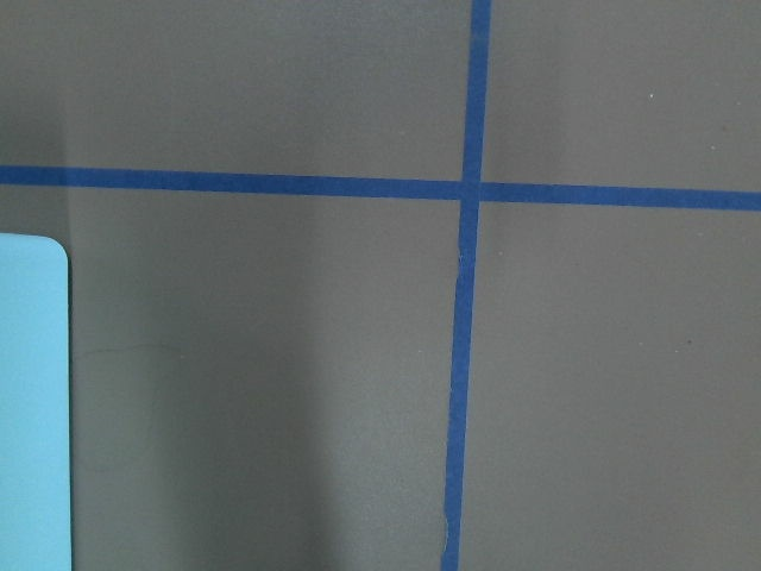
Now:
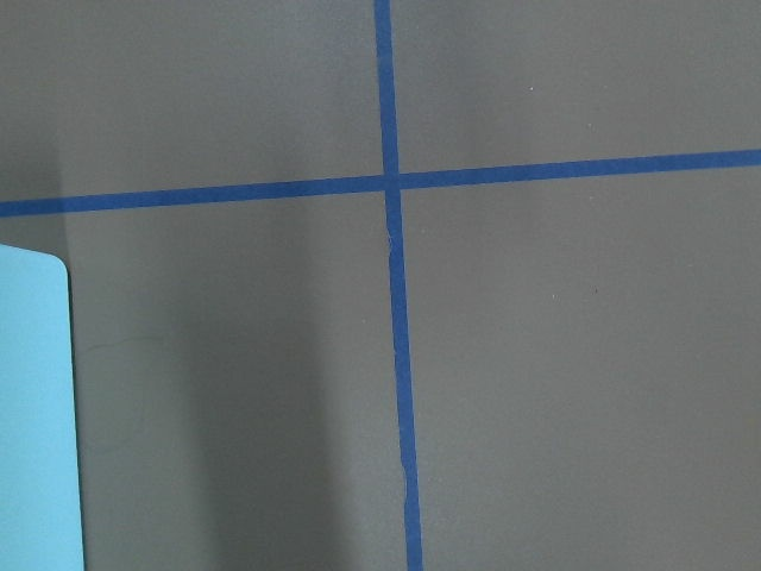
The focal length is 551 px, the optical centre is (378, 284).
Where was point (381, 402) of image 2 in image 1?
[428, 445]
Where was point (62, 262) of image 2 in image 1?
[62, 247]
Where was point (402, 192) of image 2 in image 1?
[481, 204]
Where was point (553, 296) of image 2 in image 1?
[640, 344]
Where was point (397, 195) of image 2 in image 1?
[475, 207]
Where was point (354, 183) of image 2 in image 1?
[425, 188]
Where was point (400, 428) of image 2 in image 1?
[446, 475]
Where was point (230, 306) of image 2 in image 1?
[262, 318]
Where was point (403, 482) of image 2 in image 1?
[443, 534]
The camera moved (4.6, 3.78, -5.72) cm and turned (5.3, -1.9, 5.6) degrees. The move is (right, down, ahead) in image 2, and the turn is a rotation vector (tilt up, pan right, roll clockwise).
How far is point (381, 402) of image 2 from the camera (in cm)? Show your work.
In image 1: (428, 445)
Lens distortion: small
Without the rotation = (428, 445) rotated by (-5.3, 1.9, -5.6) degrees = (467, 496)
Shift in y = 496 - 402 = 94 px
Pixels from centre = 496 - 284 = 212 px
Depth = (focal length * move down - pixels from centre * move ahead) / shift = (551 * 3.78 - 212 * (-5.72)) / 94 = (2082.78 - (-1212.64)) / 94 = 3295.42 / 94 = 35.1 cm
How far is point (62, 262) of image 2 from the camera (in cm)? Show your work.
In image 1: (62, 247)
Lens distortion: small
Without the rotation = (62, 247) rotated by (-5.3, 1.9, -5.6) degrees = (86, 328)
Shift in y = 328 - 262 = 66 px
Pixels from centre = 328 - 284 = 44 px
Depth = (focal length * move down - pixels from centre * move ahead) / shift = (551 * 3.78 - 44 * (-5.72)) / 66 = (2082.78 - (-251.68)) / 66 = 2334.46 / 66 = 35.4 cm
